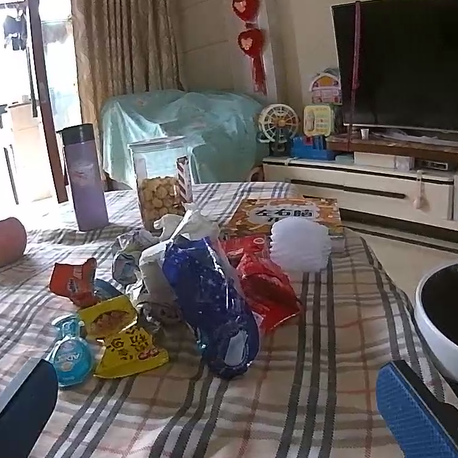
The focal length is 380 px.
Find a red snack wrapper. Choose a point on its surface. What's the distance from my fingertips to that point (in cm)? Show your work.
Where the fingertips would meet: pixel (216, 355), depth ≈ 12.9 cm
Red snack wrapper: pixel (270, 294), depth ≈ 31.3 cm
Forward = object depth - fingertip depth = 31.3 - 12.9 = 18.4 cm
Right of the fingertips ≈ 4.6 cm
Down from the fingertips ≈ 0.0 cm
Distance = √(forward² + right² + down²) = √(18.4² + 4.6² + 0.0²) = 19.0 cm
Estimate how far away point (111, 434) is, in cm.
22.7
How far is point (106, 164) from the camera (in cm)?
244.0
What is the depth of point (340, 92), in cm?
196.6
